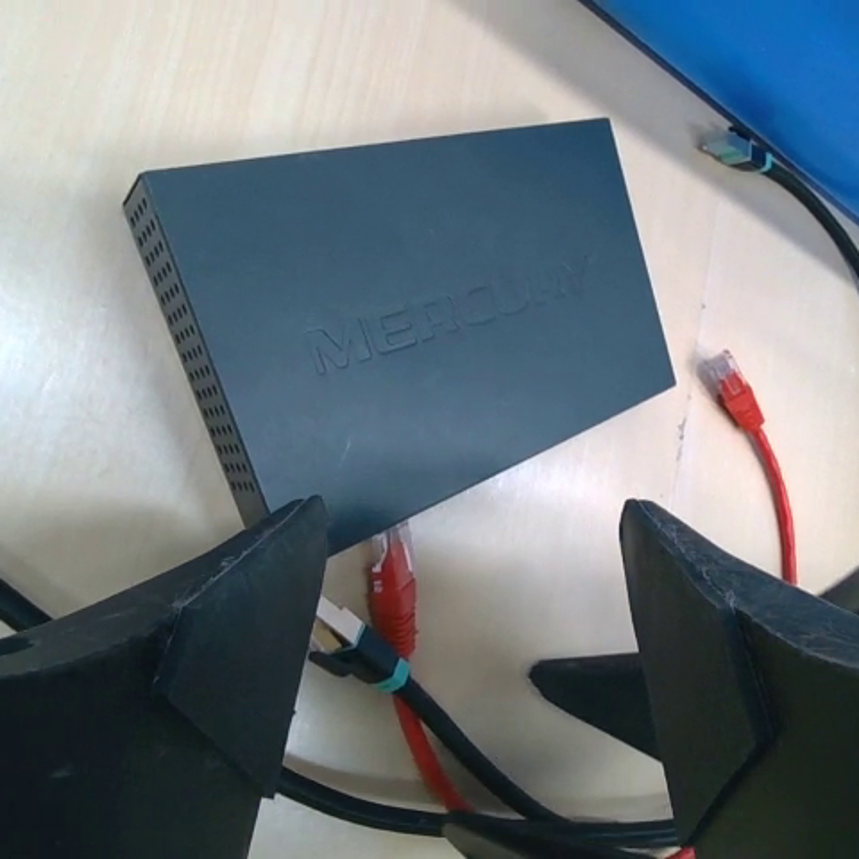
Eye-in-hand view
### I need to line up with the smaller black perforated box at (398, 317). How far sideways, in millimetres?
left 21 millimetres

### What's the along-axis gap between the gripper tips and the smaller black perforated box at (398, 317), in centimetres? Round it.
6 centimetres

